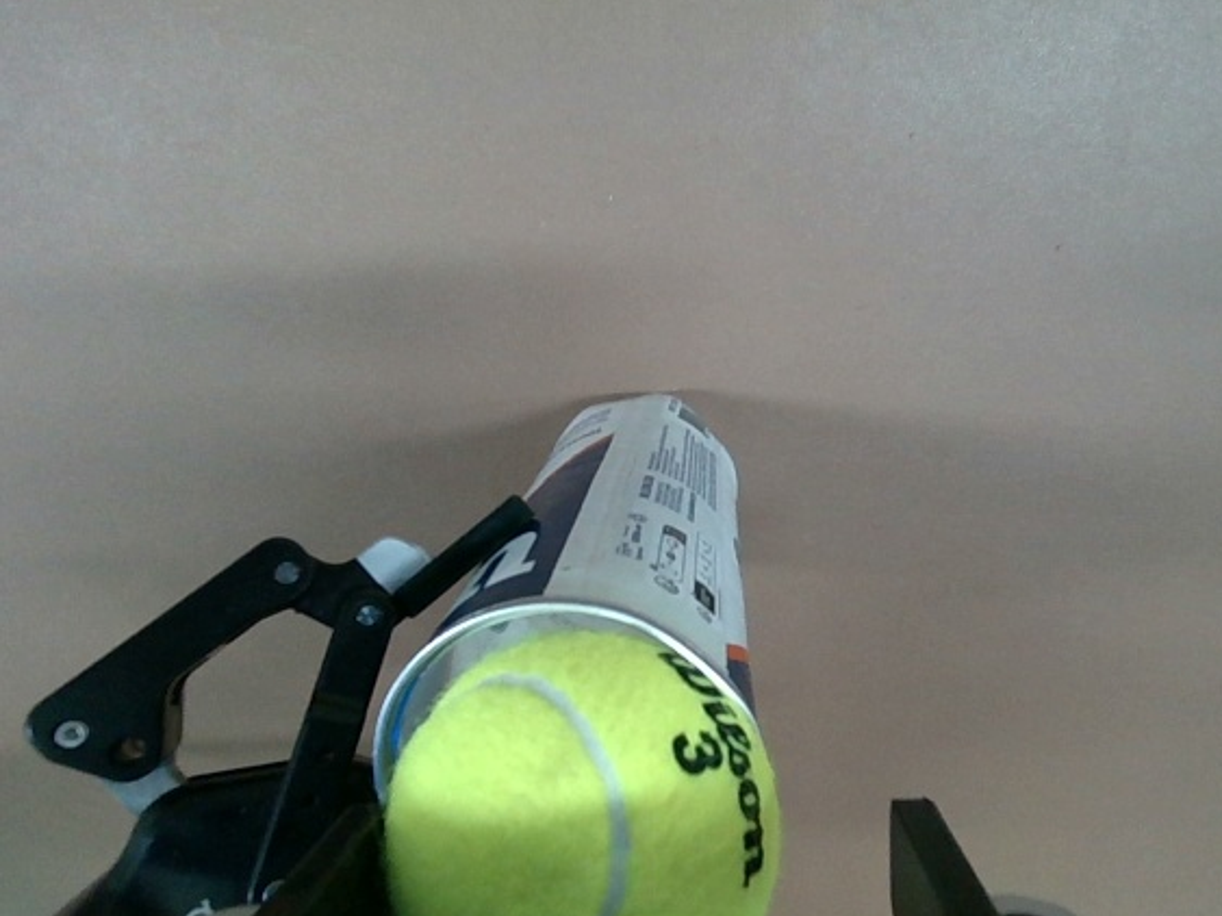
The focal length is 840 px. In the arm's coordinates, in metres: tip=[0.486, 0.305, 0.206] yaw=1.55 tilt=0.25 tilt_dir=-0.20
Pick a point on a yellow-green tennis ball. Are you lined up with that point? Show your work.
Yellow-green tennis ball: at (587, 819)
Going straight down, the gripper lands at: (644, 814)
Gap right in the picture ≈ -0.005 m
Gap up in the picture ≈ 0.024 m
Picture right, in the arm's axes = (cos(yaw), sin(yaw)) = (cos(1.55), sin(1.55)) = (0.021, 1.000)
Picture up, in the arm's axes = (-sin(yaw), cos(yaw)) = (-1.000, 0.021)
Move = gap right × picture right + gap up × picture up = -0.005 × (0.021, 1.000) + 0.024 × (-1.000, 0.021) = (-0.024, -0.004) m
New position = tip + move = (0.486, 0.305) + (-0.024, -0.004) = (0.462, 0.301) m
Distance to move = √((-0.024)² + (-0.004)²) = 0.024 m
Lined up (within 0.02 m)? 0.024 ≥ 0.02, so no
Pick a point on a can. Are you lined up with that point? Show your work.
Can: at (630, 543)
Going straight down, the gripper lands at: (644, 814)
Gap right in the picture ≈ -0.005 m
Gap up in the picture ≈ 0.042 m
Picture right, in the arm's axes = (cos(yaw), sin(yaw)) = (cos(1.55), sin(1.55)) = (0.021, 1.000)
Picture up, in the arm's axes = (-sin(yaw), cos(yaw)) = (-1.000, 0.021)
Move = gap right × picture right + gap up × picture up = -0.005 × (0.021, 1.000) + 0.042 × (-1.000, 0.021) = (-0.042, -0.004) m
New position = tip + move = (0.486, 0.305) + (-0.042, -0.004) = (0.444, 0.301) m
Distance to move = √((-0.042)² + (-0.004)²) = 0.042 m
Lined up (within 0.02 m)? 0.042 ≥ 0.02, so no
